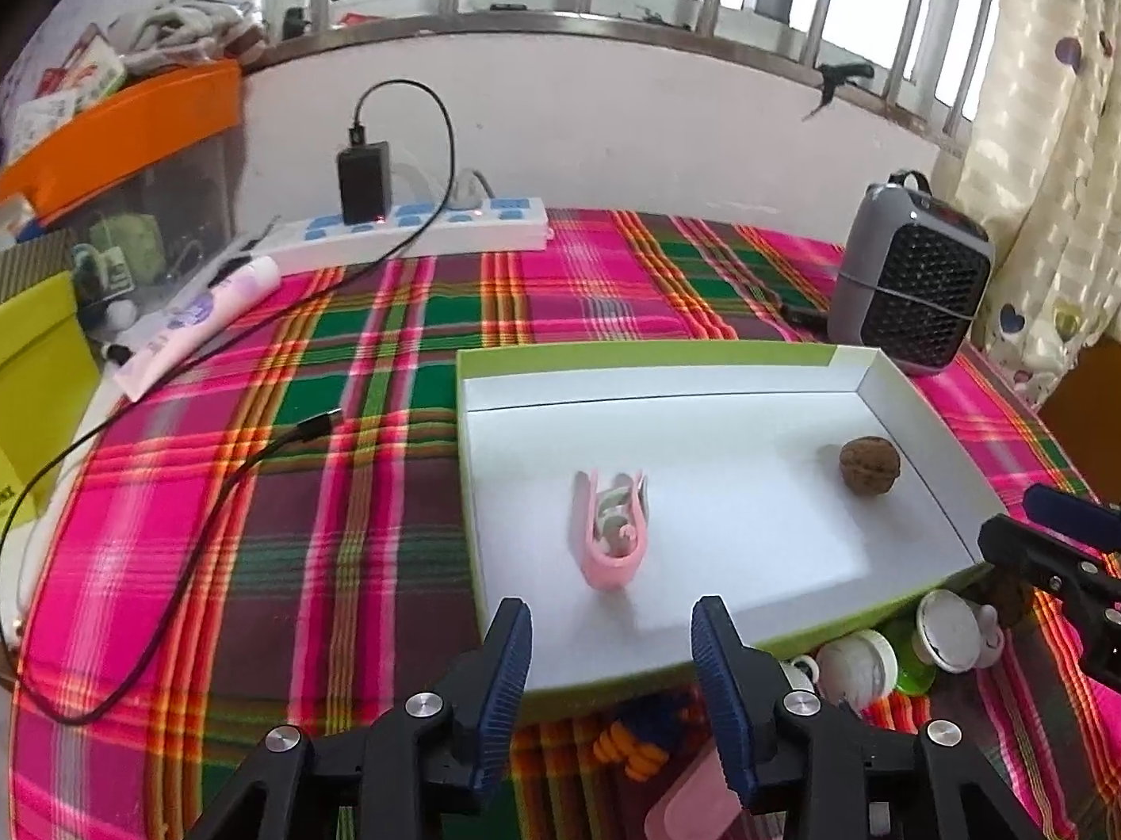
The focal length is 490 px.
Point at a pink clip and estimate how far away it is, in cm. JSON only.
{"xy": [612, 517], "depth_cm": 17.3}
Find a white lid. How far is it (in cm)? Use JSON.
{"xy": [947, 632], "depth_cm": 14.0}
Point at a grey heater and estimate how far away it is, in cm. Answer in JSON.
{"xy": [916, 267], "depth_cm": 24.6}
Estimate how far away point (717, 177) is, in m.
0.49
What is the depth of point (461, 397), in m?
0.19
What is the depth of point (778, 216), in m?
0.54
